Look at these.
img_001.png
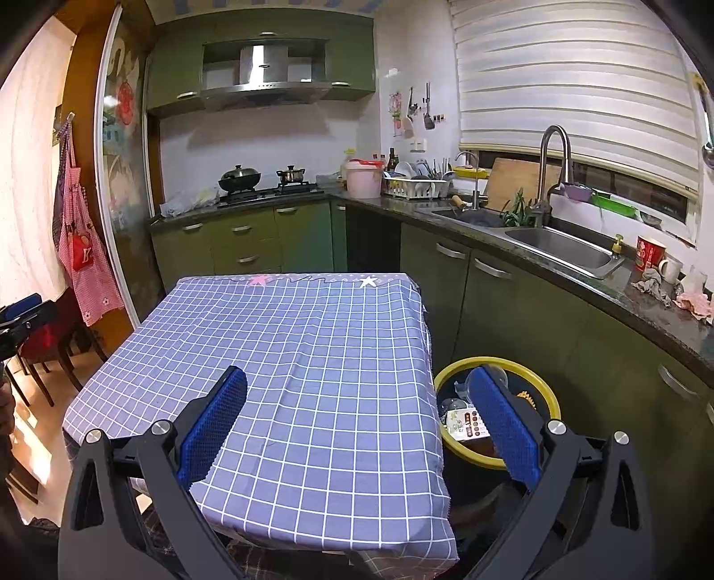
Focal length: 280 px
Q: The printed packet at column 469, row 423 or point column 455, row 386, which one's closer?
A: The printed packet at column 469, row 423
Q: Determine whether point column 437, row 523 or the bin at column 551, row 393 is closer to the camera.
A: Point column 437, row 523
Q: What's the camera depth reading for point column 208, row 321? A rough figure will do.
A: 52 cm
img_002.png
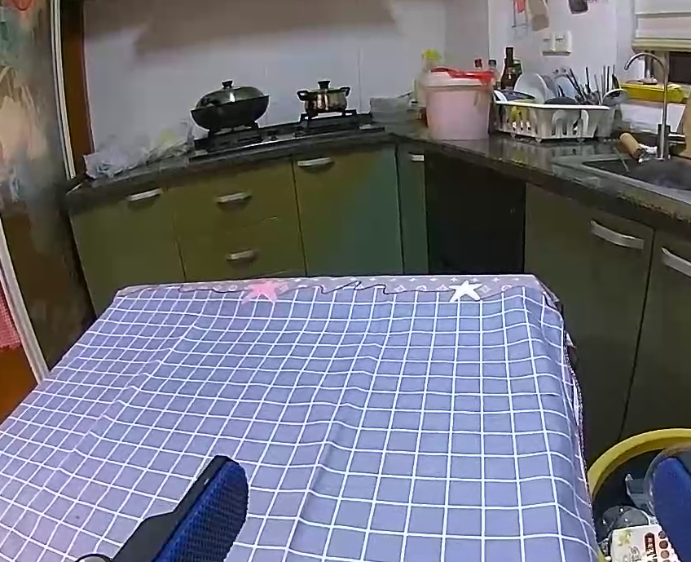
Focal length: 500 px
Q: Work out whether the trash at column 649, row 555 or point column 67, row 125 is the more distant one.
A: Point column 67, row 125
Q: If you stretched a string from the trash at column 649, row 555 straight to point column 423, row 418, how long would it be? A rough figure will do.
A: 22 cm
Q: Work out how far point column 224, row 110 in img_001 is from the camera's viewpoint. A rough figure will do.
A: 168 cm
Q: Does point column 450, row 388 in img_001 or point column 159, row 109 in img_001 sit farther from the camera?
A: Point column 159, row 109 in img_001
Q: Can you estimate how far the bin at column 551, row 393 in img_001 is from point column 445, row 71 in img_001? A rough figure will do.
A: 179 cm
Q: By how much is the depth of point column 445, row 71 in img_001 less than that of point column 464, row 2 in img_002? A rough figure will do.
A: 81 cm
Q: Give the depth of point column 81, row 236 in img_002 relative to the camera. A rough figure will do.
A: 170 cm
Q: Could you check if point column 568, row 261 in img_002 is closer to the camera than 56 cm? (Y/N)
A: N
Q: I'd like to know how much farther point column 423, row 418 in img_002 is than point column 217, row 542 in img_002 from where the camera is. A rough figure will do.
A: 32 cm
